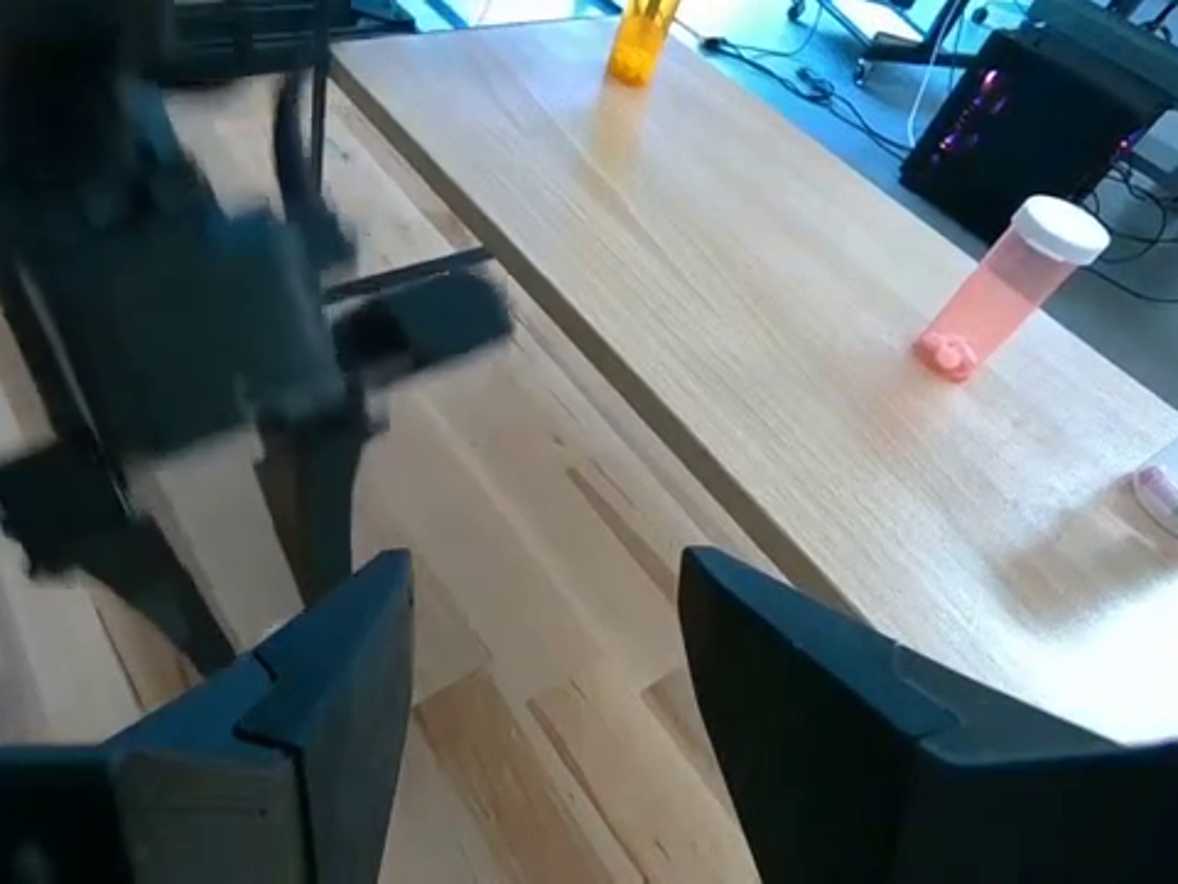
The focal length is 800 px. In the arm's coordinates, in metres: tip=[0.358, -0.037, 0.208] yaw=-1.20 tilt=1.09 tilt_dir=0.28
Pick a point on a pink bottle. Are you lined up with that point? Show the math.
Pink bottle: pixel (1054, 236)
Spot straight below the gripper: below the image
Offset right in the image ~ 0.166 m
Offset up in the image ~ 0.148 m
Image right, in the arm's axes = (cos(yaw), sin(yaw)) = (cos(-1.20), sin(-1.20)) = (0.362, -0.932)
Image up, in the arm's axes = (-sin(yaw), cos(yaw)) = (0.932, 0.362)
Move = offset right * image right + offset up * image up = 0.166 * (0.362, -0.932) + 0.148 * (0.932, 0.362) = (0.198, -0.101) m
Target = tip + move = (0.358, -0.037) + (0.198, -0.101) = (0.556, -0.138) m
Length of the move = sqrt(0.198**2 + (-0.101)**2) = 0.222 m
Lined up (within 0.02 m)? 0.222 >= 0.02, so no
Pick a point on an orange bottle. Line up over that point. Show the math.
Orange bottle: pixel (624, 72)
Spot straight below the gripper: below the image
Offset right in the image ~ 0.066 m
Offset up in the image ~ 0.324 m
Image right, in the arm's axes = (cos(yaw), sin(yaw)) = (cos(-1.20), sin(-1.20)) = (0.362, -0.932)
Image up, in the arm's axes = (-sin(yaw), cos(yaw)) = (0.932, 0.362)
Move = offset right * image right + offset up * image up = 0.066 * (0.362, -0.932) + 0.324 * (0.932, 0.362) = (0.326, 0.056) m
Target = tip + move = (0.358, -0.037) + (0.326, 0.056) = (0.684, 0.019) m
Length of the move = sqrt(0.326**2 + 0.056**2) = 0.331 m
Already lined up (within 0.02 m)? 0.331 >= 0.02, so no
